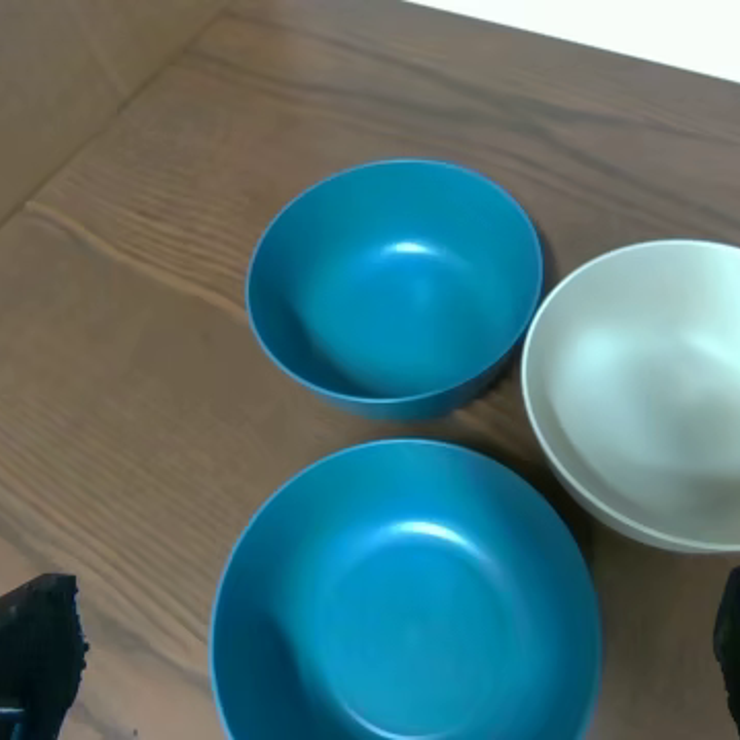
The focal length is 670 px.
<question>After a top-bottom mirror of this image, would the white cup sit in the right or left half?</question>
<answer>right</answer>
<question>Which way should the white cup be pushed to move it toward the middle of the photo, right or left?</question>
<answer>left</answer>
